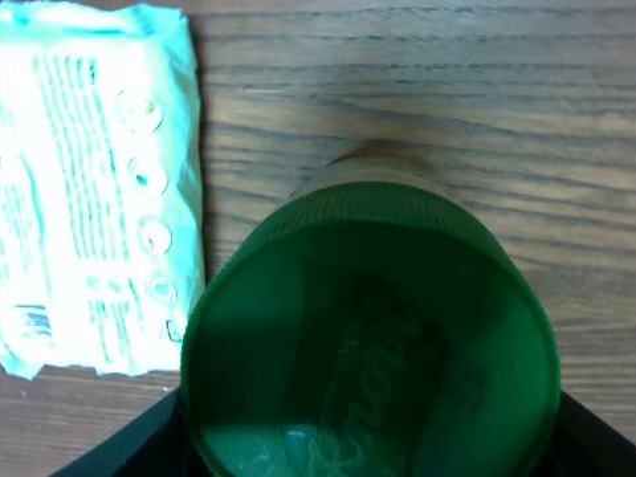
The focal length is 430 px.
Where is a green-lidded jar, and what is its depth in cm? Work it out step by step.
Location: (370, 370)
Endpoints: (191, 317), (546, 317)
Size in the image = 546 - 191 = 355 px
Real size ≈ 5.6 cm
Distance from the camera = focal length × real size / size in the image = 430 × 5.6 / 355 = 6.8 cm
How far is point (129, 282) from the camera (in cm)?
13.9
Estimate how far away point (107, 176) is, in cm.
12.8
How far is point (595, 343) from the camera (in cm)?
16.2
